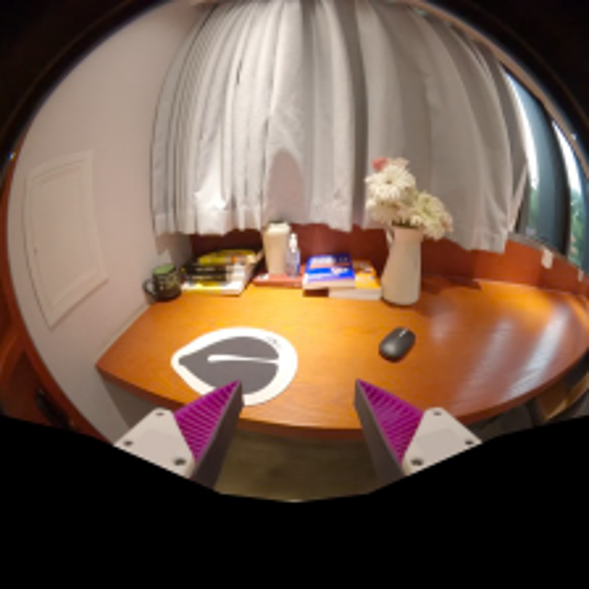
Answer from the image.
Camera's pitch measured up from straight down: 61°
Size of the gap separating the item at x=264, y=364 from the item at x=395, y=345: 17.3 cm
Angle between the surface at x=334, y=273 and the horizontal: 6°
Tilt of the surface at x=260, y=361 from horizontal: 1°
